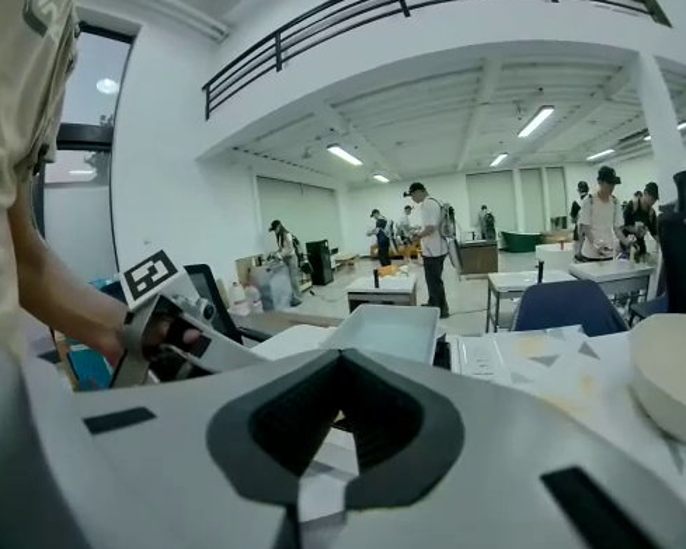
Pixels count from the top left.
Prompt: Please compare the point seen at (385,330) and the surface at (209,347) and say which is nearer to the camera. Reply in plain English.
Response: The nearer to the camera, of the point seen at (385,330) and the surface at (209,347), is the surface at (209,347).

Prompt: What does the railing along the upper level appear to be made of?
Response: Dark painted metal.

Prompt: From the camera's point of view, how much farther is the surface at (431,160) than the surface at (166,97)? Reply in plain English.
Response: The offset in depth of the surface at (431,160) relative to the surface at (166,97) is 2.63 metres.

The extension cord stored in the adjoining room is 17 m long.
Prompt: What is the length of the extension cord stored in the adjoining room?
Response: The extension cord is 17 m long.

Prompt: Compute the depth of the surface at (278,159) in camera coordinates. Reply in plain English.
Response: From the viewpoint of this photo, the surface at (278,159) is 3.77 metres away.

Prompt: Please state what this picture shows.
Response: The picture shows a large white indoor workspace where several people stand near tables, viewed from behind a grey and black gripper.

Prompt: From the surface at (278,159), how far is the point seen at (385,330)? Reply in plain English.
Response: Straight-line distance, the surface at (278,159) to the point seen at (385,330): 4.37 metres.

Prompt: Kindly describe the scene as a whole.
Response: A spacious room with white walls and an upper level contains several tables, with people standing and working around them. Lights are mounted on the ceiling, and many of the people wear dark headgear. In the foreground are a gripper, a pale rectangular tray, and a person's arm beside a device bearing a black-and-white square marker.

